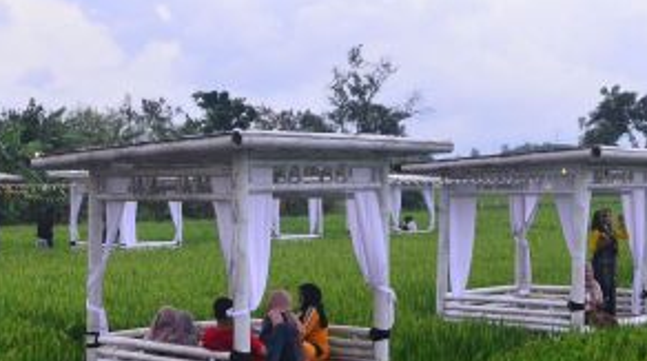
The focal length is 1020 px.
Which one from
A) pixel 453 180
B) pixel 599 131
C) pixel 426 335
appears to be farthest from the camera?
pixel 599 131

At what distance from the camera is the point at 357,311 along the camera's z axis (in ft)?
43.0

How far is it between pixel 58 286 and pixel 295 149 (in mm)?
8825

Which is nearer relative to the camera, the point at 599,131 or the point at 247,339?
the point at 247,339

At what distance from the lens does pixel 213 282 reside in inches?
653

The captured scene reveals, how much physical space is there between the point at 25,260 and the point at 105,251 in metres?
12.7

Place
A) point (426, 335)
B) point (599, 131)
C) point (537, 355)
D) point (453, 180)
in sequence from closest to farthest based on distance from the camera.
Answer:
point (537, 355) → point (426, 335) → point (453, 180) → point (599, 131)

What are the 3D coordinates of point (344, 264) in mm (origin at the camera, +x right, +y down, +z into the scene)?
(411, 1667, 20033)

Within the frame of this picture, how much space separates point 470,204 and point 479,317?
65.1 inches

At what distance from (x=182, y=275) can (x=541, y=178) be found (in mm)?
7440

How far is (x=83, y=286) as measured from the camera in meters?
16.1

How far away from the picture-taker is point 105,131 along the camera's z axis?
4787 cm

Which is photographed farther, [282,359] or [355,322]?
[355,322]

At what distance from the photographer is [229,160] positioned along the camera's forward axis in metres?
8.52

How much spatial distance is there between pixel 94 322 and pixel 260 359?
5.95 feet

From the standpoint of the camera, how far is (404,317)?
1268 cm

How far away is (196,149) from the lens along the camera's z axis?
814cm

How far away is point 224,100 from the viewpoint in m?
39.9

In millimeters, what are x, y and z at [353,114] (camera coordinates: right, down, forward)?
(1664, -3707, 57821)

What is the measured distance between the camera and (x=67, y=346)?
10.6m

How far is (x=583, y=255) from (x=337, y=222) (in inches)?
1075

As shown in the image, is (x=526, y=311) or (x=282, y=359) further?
(x=526, y=311)

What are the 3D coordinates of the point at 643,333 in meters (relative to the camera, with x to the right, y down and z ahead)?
(3.30, 1.58, 10.53)
